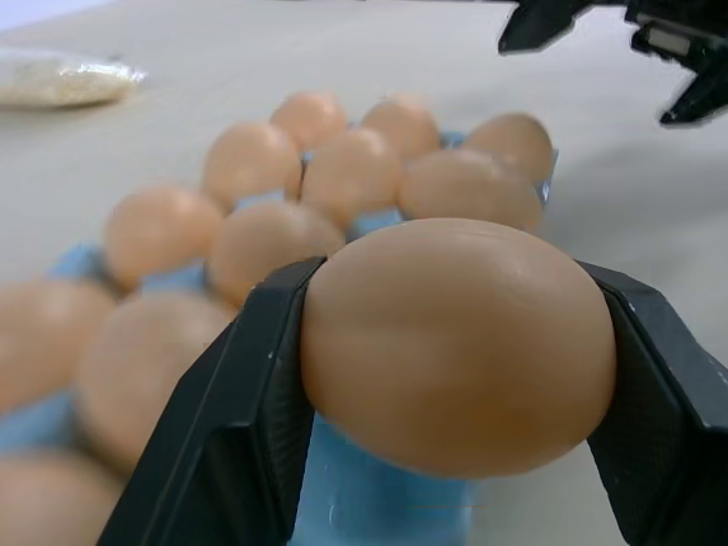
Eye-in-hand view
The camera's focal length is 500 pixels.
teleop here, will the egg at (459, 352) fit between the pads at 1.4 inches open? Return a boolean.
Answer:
false
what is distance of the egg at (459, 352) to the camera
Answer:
0.067 metres from the camera.
